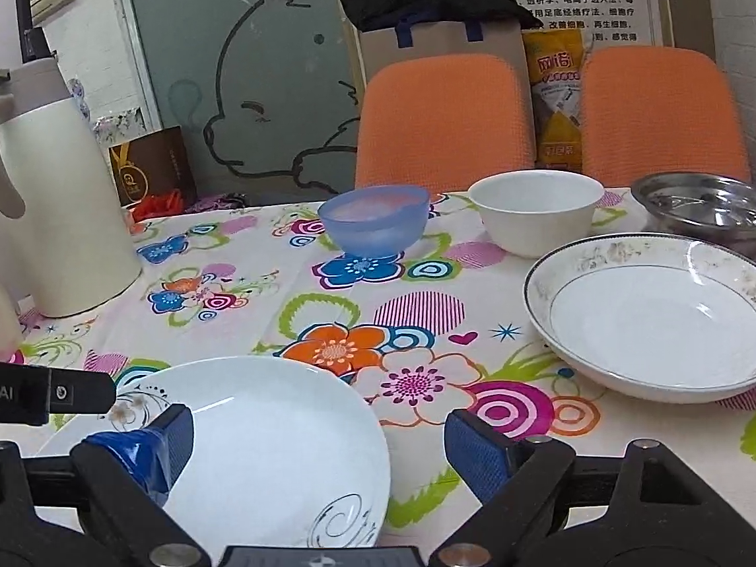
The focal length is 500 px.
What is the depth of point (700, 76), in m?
0.684
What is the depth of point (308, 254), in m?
0.462
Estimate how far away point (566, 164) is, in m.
1.118
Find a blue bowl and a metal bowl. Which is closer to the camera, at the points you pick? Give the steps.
Blue bowl: at (399, 223), depth ≈ 38.6 cm
Metal bowl: at (733, 214), depth ≈ 30.6 cm
Comparison: 30.6 < 38.6
Closer to the camera: metal bowl
